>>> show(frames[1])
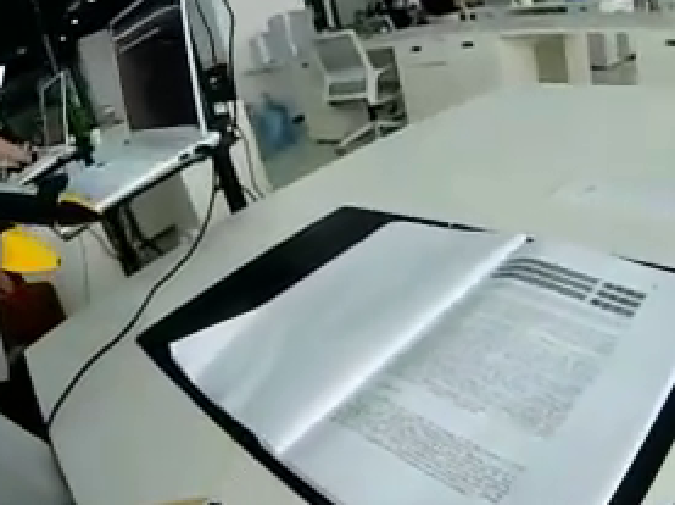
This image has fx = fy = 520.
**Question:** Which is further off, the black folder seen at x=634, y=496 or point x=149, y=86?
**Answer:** point x=149, y=86

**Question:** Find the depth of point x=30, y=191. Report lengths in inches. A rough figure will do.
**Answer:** 16 in

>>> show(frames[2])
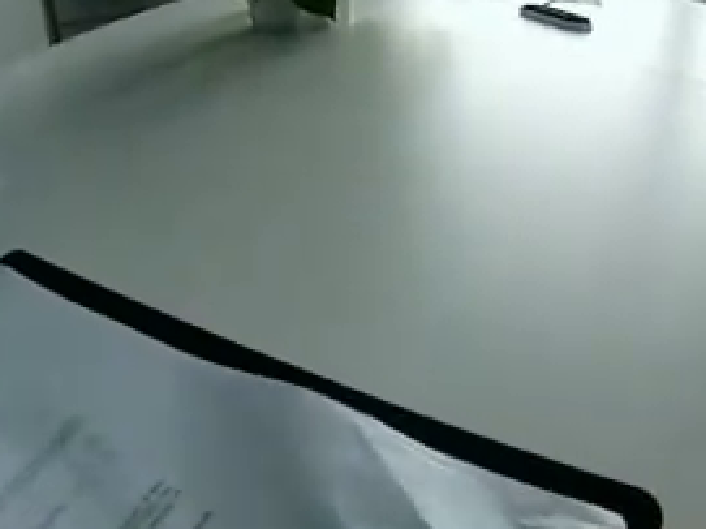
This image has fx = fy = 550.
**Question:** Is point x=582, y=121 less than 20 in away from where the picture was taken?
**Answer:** yes

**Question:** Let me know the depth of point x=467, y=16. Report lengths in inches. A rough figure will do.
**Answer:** 27 in

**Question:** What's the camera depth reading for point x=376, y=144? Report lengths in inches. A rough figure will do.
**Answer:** 13 in

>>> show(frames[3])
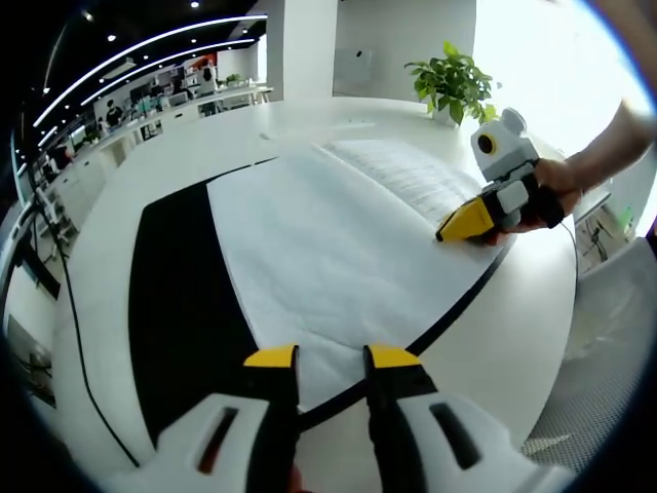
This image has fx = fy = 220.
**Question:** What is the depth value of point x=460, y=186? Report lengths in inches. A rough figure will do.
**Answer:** 10 in

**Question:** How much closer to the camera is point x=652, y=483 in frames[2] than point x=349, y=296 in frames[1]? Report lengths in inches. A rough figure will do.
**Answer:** 13 in

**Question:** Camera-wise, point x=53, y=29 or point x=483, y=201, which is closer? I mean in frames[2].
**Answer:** point x=483, y=201

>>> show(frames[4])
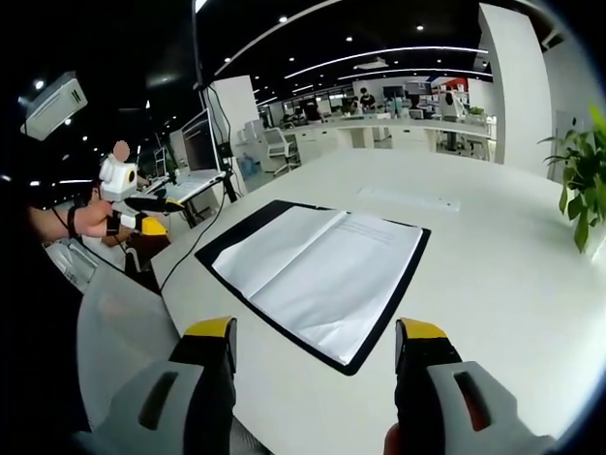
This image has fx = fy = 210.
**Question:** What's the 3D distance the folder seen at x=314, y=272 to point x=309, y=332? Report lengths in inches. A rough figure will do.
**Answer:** 4 in

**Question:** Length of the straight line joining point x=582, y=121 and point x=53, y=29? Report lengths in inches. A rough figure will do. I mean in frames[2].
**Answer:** 138 in

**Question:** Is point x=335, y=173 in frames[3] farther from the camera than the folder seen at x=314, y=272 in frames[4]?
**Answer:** no

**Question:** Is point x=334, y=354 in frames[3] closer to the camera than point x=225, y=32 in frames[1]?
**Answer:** yes

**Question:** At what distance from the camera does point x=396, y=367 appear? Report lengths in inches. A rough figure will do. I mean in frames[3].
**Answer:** 3 in

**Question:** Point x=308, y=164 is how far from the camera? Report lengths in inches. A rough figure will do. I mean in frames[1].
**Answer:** 140 in

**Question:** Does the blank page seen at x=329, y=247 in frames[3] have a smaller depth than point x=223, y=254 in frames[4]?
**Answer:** yes

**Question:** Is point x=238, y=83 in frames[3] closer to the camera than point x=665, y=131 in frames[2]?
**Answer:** no

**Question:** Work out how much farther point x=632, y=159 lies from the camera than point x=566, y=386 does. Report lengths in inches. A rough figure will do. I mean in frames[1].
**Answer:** 12 in

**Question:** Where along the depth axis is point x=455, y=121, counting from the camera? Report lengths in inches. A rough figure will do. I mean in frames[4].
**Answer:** 115 in

